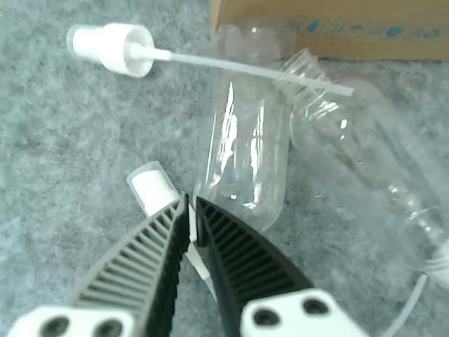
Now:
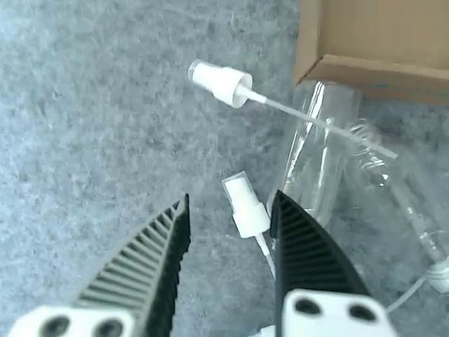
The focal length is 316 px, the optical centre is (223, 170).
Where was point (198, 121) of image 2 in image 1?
[90, 110]
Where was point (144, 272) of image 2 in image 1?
on the gripper
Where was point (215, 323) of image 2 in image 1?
out of view
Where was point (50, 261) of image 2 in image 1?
out of view
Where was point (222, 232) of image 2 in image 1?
hidden
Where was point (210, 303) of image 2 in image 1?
out of view
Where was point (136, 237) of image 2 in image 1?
on the gripper
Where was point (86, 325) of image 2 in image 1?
on the gripper
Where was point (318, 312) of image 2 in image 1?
on the gripper
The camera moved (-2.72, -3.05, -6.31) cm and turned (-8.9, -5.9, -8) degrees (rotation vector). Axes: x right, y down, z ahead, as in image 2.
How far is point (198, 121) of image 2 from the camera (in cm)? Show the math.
Same point in image 1: (90, 110)
Lens distortion: small
Without the rotation = (90, 110) rotated by (8.9, 5.9, 8) degrees = (135, 44)
Parallax in y = 44 - 121 = -77 px
Pixels from centre = 44 - 170 = -126 px
Depth = (focal length * move down - pixels from centre * move ahead) / parallax = (316 * (-3.05) - (-126) * (-6.31)) / (-77) = (-963.8 - 795.06) / (-77) = -1758.86 / (-77) = 22.8 cm
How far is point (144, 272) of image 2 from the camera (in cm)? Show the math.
Same point in image 1: it moves with the camera, so can't triangulate
Depth: about 9.2 cm
